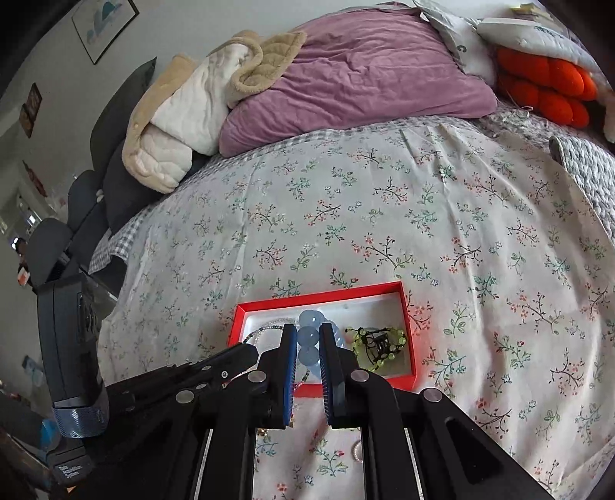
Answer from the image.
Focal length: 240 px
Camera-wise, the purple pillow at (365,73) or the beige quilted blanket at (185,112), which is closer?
the purple pillow
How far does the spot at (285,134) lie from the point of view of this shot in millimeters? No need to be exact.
563 mm
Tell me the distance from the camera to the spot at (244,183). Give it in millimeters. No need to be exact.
469 mm
